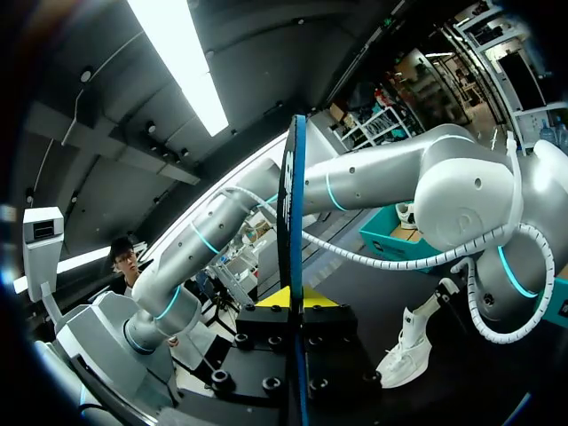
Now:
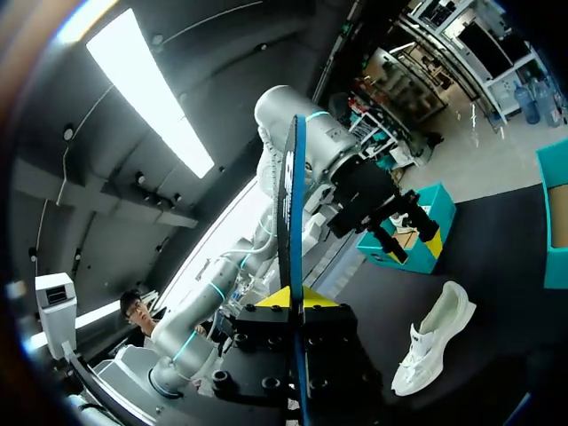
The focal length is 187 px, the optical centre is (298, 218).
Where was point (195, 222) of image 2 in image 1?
[197, 179]
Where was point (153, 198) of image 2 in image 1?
[160, 149]
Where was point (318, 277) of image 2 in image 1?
[311, 254]
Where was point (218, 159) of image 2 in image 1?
[233, 121]
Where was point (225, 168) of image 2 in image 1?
[238, 131]
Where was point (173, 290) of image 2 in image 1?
[163, 244]
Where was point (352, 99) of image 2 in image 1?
[379, 91]
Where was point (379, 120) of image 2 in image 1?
[401, 117]
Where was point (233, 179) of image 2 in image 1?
[243, 144]
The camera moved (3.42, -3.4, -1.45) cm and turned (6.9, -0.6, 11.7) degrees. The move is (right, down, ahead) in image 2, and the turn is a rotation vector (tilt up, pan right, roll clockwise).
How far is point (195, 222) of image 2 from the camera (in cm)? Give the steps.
Match in image 1: (197, 179)
Lens distortion: too large to triangulate
Depth by eye ≈ 450.5 cm
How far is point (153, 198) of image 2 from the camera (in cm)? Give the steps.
Match in image 1: (160, 149)
Lens distortion: too large to triangulate
Depth by eye ≈ 256.7 cm
